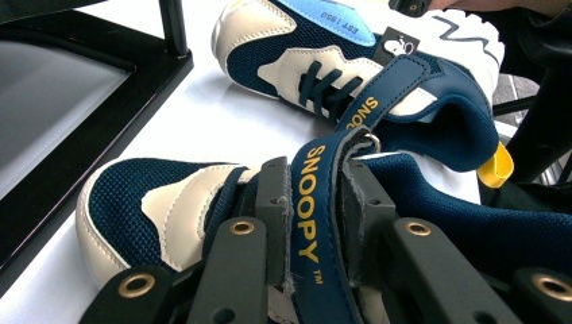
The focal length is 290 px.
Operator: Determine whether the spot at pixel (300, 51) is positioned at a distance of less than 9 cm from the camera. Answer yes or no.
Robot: no
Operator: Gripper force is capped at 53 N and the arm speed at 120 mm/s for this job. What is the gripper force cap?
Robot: 53 N
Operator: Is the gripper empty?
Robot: No, it's holding a strap.
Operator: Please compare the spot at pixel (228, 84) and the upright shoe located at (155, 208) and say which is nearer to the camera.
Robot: the upright shoe located at (155, 208)
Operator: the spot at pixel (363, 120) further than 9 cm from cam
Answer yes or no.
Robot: yes
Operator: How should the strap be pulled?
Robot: Grip it firmly and pull gently so the shoe doesn't slide or tip.
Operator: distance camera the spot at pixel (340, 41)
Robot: about 18.4 cm
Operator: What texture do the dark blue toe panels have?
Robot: They have a woven mesh texture.
